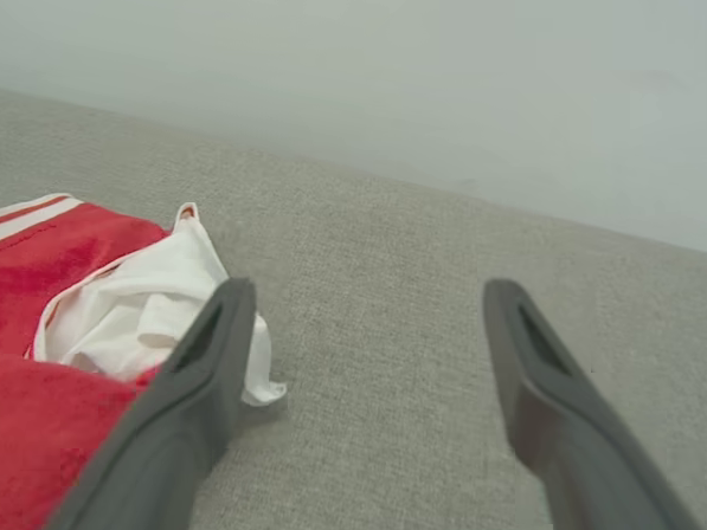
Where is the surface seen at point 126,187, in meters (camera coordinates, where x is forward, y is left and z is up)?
(0.361, 0.142, 0.049)

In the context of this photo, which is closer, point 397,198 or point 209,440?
point 209,440

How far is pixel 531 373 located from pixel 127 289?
18.6 cm

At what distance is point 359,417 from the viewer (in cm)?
24.9

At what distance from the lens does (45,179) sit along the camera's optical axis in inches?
13.99

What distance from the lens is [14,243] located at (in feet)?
0.901

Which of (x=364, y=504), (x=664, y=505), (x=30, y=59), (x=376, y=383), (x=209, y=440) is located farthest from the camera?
(x=30, y=59)

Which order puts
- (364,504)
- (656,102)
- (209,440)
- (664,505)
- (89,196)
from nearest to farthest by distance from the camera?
(664,505), (209,440), (364,504), (89,196), (656,102)

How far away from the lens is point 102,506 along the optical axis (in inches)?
2.62

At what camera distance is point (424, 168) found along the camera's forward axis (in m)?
0.620

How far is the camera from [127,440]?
7.5 centimetres

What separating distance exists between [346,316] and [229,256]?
3.02 inches

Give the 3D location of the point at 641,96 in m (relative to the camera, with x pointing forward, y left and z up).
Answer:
(0.531, -0.268, 0.158)

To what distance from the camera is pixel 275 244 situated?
1.103 ft

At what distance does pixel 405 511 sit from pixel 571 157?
0.458 meters

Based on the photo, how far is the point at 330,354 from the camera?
27.4 cm

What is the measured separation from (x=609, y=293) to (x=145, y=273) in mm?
267

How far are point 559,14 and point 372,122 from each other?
0.203 metres

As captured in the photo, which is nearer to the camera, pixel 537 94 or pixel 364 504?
pixel 364 504

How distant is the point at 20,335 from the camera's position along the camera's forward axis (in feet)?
0.808

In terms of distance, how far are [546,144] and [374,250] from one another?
12.39 inches

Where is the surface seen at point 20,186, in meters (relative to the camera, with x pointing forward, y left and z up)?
(0.345, 0.200, 0.047)

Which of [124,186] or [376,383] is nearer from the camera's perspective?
[376,383]
